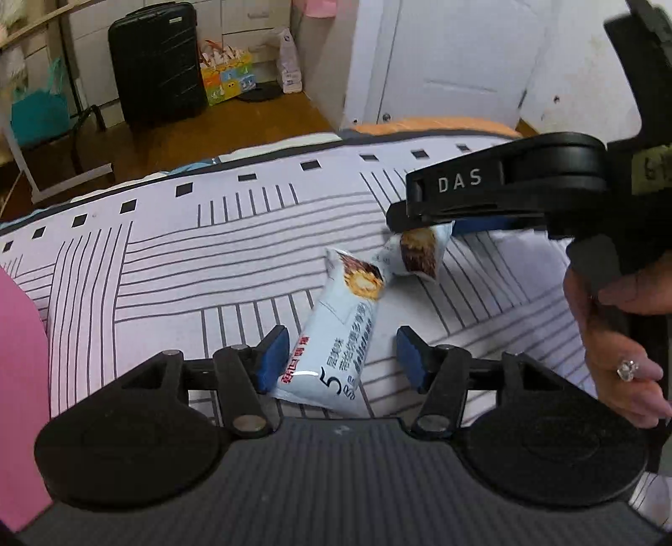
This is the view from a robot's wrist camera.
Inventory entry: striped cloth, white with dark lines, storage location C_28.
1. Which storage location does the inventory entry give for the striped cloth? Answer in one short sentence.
The striped cloth's storage location is C_28.
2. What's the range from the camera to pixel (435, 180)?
~126 millimeters.
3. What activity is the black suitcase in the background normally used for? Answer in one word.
Travel
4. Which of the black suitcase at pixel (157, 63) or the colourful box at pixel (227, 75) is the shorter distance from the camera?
The black suitcase.
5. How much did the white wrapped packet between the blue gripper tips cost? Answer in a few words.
Can't tell from the photo.
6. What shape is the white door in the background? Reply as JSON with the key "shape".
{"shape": "rectangular"}
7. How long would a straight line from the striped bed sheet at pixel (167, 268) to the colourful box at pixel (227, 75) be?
~1373 millimeters.
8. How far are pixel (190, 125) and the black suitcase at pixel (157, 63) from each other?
~320 millimeters.
